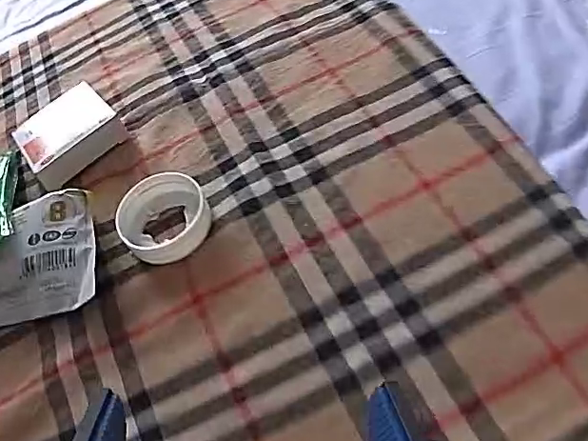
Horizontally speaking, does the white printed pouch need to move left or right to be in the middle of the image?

Right

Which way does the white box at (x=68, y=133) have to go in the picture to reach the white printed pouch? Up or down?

Down

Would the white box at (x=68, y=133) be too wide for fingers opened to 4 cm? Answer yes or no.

Yes

